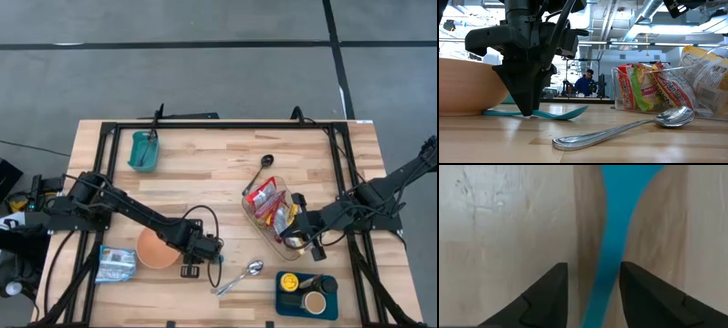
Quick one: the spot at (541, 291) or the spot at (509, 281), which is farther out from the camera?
spot at (509, 281)
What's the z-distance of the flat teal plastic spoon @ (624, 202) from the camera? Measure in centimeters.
10.4
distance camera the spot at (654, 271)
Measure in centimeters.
11.6
